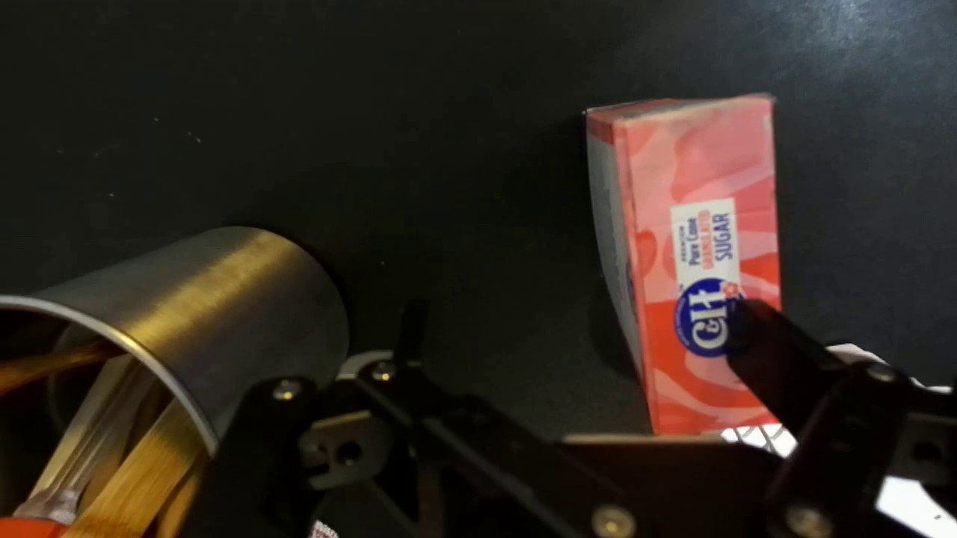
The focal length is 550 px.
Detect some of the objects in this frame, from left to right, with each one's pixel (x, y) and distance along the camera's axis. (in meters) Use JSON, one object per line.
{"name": "wooden utensil", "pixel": [15, 373], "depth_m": 0.207}
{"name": "wooden utensil", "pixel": [128, 504], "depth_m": 0.204}
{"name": "metal utensil canister", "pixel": [214, 314], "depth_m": 0.234}
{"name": "pink sugar box", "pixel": [684, 204], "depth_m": 0.155}

